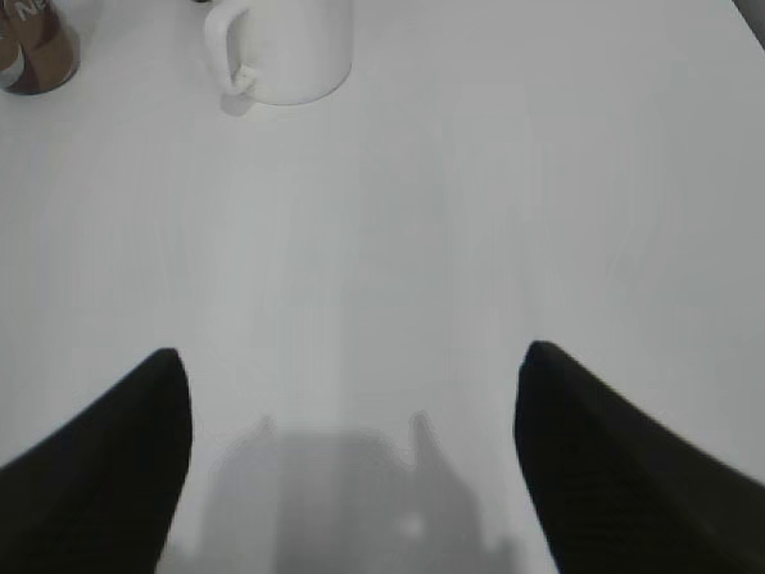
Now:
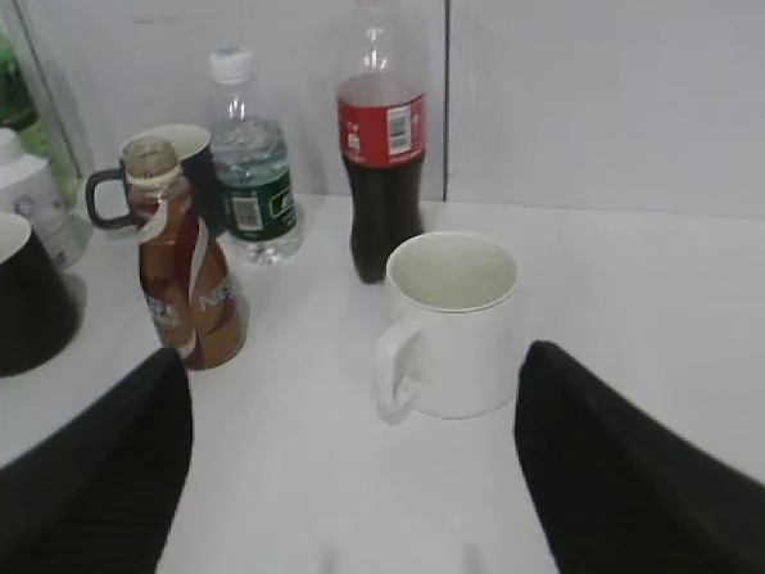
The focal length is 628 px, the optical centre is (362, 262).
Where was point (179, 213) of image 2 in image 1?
out of view
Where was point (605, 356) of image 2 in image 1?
[426, 40]
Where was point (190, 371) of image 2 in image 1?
[24, 97]
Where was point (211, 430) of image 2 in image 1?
[59, 141]
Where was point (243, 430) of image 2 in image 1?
[92, 138]
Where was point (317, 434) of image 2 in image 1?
[167, 132]
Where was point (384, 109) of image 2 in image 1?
out of view
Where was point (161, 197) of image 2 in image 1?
out of view
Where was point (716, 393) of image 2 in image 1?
[516, 57]
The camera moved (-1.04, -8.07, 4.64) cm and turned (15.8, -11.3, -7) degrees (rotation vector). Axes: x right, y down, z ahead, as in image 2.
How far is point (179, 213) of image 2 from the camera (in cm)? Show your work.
Match in image 1: out of view, so can't triangulate
Depth ≈ 37.2 cm
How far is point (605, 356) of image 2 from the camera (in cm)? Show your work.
Match in image 1: (426, 40)
Lens distortion: small
Corrected for the turn = (426, 40) rotated by (-15.8, 11.3, 7) degrees = (565, 233)
Parallax in y = 233 - 356 = -123 px
Pixels from centre = 233 - 262 = -29 px
Depth = (focal length * move down - pixels from centre * move ahead) / parallax = (628 * (-8.07) - (-29) * 4.64) / (-123) = (-5067.96 - (-134.56)) / (-123) = -4933.4 / (-123) = 40.1 cm
